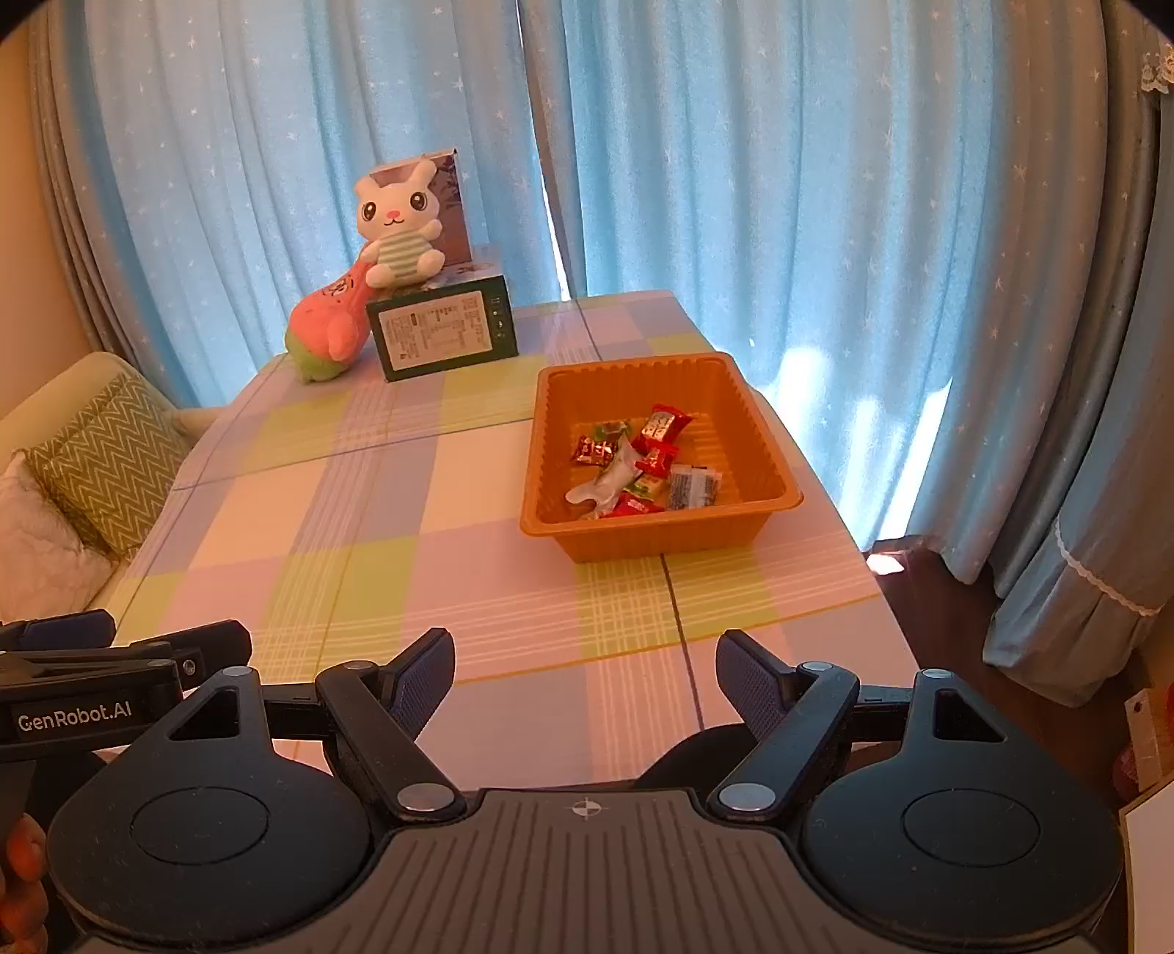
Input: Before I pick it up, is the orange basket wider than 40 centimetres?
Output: No.
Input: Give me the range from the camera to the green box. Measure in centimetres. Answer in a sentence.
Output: The camera sees the green box at a depth of 74.3 centimetres.
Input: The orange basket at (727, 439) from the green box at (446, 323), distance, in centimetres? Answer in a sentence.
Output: The straight-line distance between the orange basket at (727, 439) and the green box at (446, 323) is 43.7 centimetres.
